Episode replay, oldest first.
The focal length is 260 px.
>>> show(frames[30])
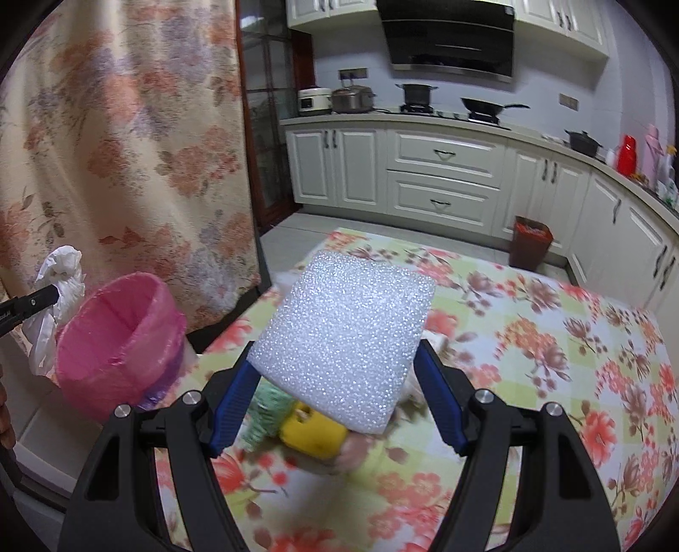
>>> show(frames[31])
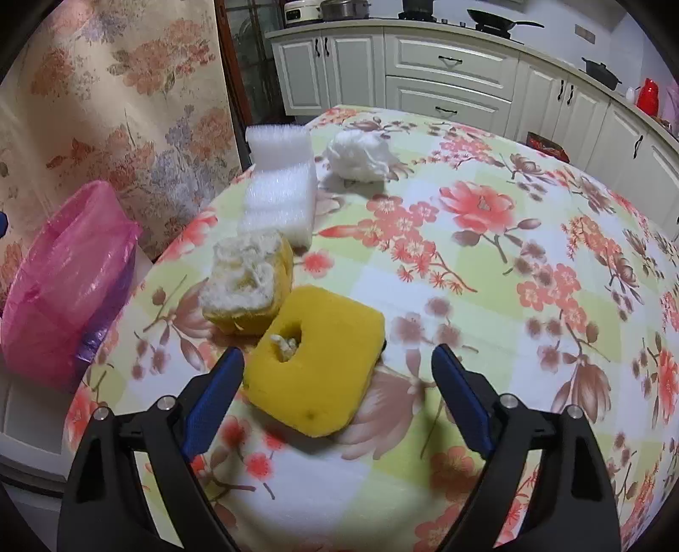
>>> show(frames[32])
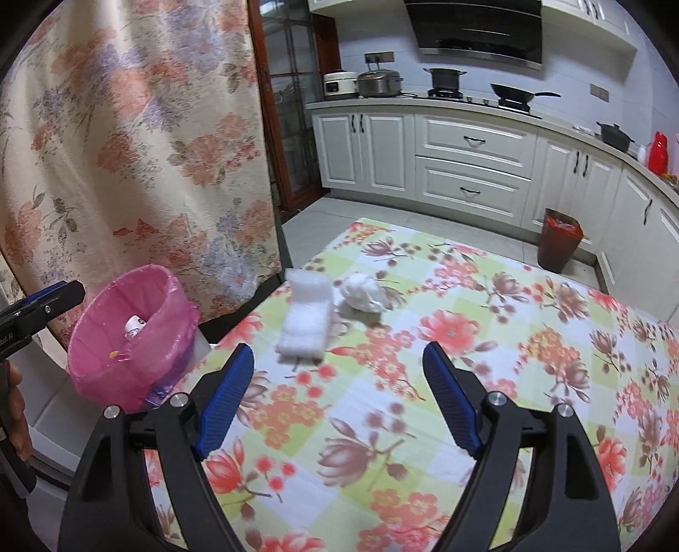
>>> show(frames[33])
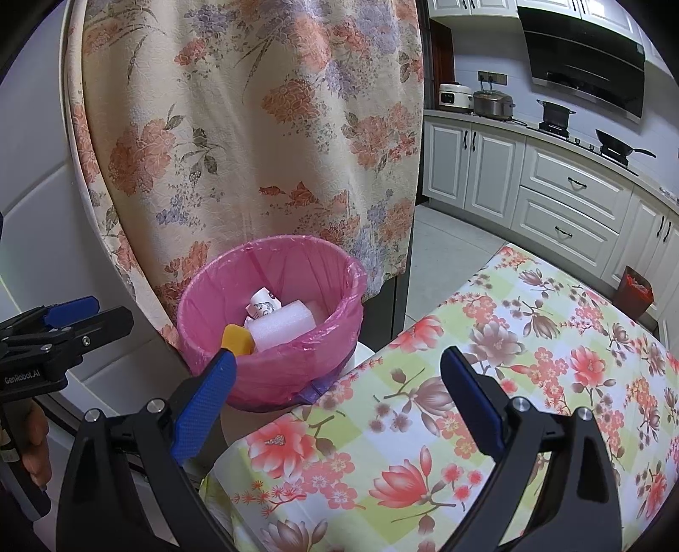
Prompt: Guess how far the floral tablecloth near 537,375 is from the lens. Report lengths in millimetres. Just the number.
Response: 242

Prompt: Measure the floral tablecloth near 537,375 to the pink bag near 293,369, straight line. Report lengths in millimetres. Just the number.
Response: 296

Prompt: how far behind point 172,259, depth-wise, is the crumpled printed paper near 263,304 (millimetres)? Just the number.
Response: 99

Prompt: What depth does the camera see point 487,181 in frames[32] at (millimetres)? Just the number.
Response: 1289

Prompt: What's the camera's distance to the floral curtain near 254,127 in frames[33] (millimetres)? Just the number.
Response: 332

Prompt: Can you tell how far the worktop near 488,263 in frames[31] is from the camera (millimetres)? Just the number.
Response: 167

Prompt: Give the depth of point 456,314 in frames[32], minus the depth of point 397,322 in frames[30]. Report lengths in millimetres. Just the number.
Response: 213

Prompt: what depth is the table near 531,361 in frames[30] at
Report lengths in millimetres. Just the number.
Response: 257

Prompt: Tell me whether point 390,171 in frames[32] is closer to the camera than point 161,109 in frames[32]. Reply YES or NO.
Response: NO

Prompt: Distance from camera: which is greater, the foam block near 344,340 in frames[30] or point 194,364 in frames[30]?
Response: point 194,364 in frames[30]

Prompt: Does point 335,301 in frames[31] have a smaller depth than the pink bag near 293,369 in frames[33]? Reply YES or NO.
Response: YES

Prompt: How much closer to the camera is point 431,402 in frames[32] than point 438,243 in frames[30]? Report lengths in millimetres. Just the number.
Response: 1401

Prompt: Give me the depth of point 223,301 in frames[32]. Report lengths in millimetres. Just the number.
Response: 563

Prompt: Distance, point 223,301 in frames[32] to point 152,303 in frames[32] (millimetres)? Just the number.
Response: 178

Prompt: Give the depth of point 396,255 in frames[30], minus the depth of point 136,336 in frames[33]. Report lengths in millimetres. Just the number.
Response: 138

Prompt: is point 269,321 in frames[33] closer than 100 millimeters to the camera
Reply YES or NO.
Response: NO

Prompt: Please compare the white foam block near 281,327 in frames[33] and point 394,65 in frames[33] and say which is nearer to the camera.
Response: white foam block near 281,327 in frames[33]

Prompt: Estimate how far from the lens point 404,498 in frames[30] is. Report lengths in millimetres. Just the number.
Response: 166

